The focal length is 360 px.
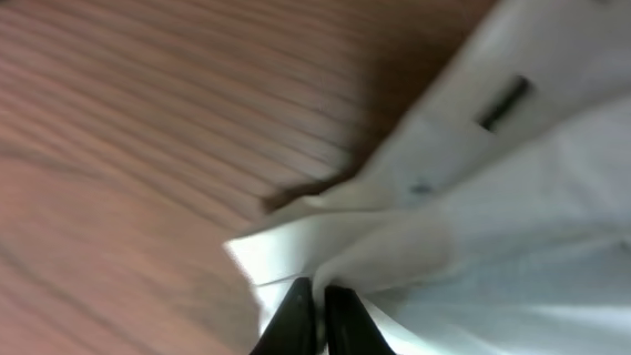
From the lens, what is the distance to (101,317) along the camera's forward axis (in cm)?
15.7

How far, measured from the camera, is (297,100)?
10.2cm

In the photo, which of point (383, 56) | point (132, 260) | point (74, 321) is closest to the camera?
point (383, 56)

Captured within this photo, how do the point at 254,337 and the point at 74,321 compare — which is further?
the point at 74,321

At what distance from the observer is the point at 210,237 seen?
0.412 ft

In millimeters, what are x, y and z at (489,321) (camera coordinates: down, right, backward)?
(40, 48, -99)

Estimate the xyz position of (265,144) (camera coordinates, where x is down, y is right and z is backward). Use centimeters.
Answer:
(-1.0, -1.5, -10.9)

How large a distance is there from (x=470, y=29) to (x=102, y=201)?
137 mm

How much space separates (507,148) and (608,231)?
3.2cm

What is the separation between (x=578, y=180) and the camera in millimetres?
84

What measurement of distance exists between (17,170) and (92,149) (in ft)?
0.15

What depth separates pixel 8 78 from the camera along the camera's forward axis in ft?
0.45

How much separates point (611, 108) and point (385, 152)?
0.05 m

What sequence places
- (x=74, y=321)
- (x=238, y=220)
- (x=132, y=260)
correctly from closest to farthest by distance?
1. (x=238, y=220)
2. (x=132, y=260)
3. (x=74, y=321)

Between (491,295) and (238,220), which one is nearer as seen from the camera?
(491,295)

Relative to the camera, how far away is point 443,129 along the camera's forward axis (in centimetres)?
9.1

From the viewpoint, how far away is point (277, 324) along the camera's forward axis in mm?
68

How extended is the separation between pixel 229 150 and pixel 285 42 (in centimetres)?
3.7

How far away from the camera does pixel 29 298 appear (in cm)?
17.1

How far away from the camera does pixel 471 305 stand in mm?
99

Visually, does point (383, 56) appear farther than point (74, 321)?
No

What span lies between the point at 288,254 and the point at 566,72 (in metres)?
0.09

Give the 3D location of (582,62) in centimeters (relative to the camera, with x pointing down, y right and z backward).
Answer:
(-2.6, 6.0, -7.8)
